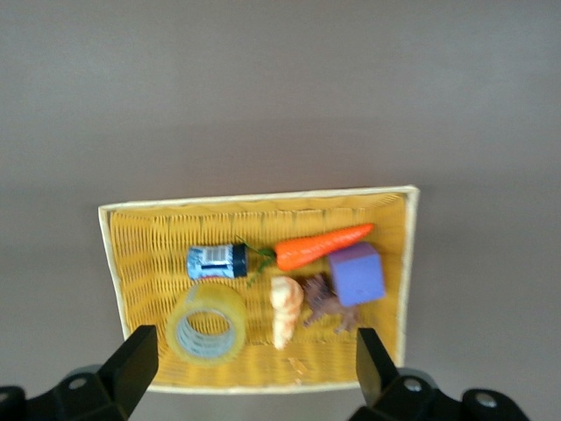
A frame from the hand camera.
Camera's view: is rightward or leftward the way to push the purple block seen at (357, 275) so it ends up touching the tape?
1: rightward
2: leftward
2
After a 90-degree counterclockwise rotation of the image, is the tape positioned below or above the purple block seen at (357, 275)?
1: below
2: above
1
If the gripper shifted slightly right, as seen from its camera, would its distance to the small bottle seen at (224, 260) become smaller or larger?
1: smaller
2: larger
2
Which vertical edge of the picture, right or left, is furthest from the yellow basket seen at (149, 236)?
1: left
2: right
2
